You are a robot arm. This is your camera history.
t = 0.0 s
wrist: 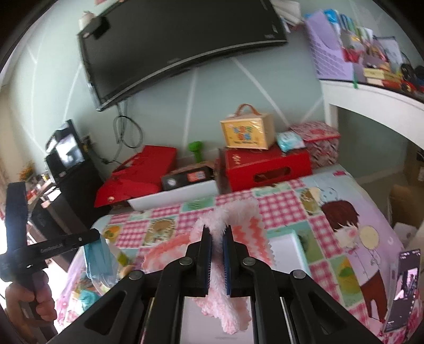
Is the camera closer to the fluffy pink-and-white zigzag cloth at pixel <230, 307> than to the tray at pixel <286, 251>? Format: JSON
{"value": true}
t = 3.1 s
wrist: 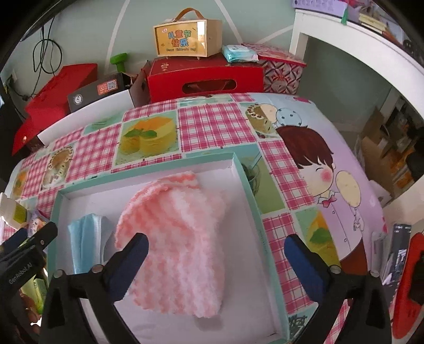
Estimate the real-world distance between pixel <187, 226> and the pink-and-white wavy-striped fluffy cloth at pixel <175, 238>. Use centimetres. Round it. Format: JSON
{"value_cm": 2}
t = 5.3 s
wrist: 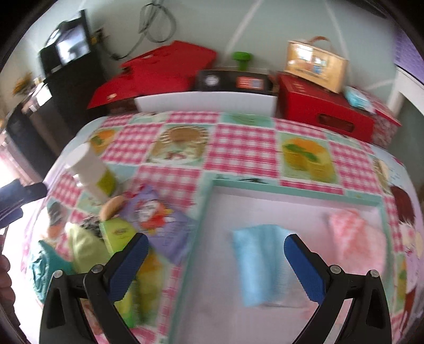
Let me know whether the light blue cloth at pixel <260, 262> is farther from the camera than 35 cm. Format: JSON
{"value": false}
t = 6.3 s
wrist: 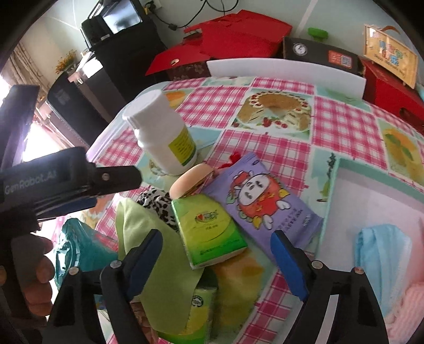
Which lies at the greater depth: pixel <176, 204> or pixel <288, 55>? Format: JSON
{"value": "pixel <288, 55>"}
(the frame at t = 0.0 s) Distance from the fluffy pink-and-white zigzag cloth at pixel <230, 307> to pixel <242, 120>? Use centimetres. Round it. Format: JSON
{"value_cm": 64}
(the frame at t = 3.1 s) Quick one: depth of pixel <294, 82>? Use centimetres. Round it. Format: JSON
{"value_cm": 47}
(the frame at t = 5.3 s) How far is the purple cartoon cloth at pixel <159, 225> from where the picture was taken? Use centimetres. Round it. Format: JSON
{"value_cm": 19}
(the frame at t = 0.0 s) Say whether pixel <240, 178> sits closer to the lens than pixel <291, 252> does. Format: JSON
{"value": false}
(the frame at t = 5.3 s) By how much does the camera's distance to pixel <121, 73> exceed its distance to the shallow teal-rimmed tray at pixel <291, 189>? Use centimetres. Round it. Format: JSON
{"value_cm": 39}
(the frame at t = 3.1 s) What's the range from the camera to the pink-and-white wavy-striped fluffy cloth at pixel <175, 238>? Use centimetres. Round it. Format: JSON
{"value_cm": 15}
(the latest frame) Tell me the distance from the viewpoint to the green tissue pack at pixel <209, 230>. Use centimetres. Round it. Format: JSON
{"value_cm": 13}
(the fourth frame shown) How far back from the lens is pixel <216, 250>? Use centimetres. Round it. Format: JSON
{"value_cm": 12}
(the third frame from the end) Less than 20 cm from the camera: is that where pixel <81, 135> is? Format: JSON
{"value": false}
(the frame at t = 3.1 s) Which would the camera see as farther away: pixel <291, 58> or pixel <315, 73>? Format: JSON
{"value": "pixel <315, 73>"}
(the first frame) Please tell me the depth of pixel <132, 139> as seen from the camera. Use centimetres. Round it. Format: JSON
{"value_cm": 82}
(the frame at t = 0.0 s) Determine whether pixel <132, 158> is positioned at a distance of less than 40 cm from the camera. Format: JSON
{"value": false}
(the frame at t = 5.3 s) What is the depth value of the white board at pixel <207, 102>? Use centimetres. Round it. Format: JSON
{"value_cm": 39}
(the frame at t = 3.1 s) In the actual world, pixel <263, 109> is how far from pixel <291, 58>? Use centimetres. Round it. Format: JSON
{"value_cm": 35}
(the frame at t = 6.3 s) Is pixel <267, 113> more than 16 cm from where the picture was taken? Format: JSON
{"value": true}
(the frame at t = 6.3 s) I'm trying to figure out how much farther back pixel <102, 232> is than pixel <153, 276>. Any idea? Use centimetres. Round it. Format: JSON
{"value_cm": 9}
